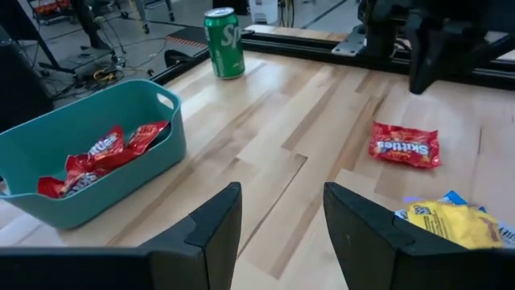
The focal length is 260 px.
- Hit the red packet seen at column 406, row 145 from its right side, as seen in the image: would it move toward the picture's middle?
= yes
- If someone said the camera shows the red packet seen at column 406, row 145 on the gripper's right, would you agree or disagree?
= agree
